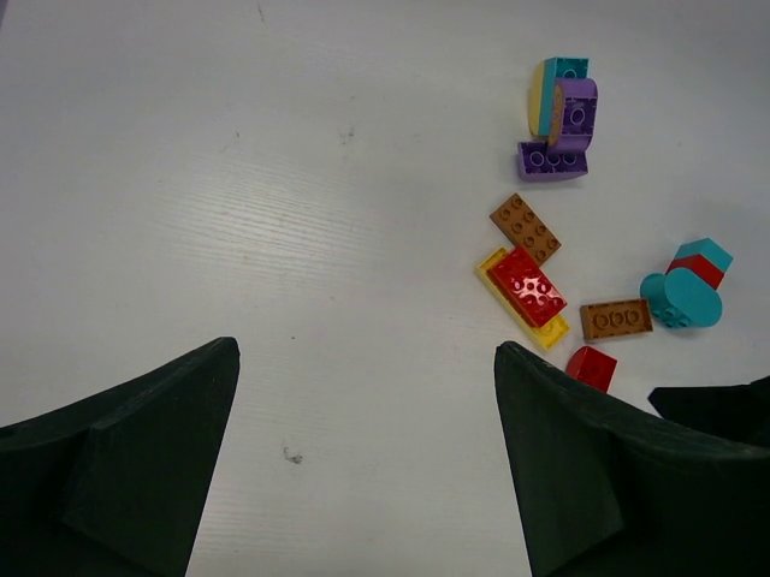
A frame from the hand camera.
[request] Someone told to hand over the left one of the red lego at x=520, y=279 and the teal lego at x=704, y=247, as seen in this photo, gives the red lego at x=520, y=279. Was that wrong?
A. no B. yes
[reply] A.
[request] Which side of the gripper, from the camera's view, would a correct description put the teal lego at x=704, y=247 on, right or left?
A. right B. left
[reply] A.
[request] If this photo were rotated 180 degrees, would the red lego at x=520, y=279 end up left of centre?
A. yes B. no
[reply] A.
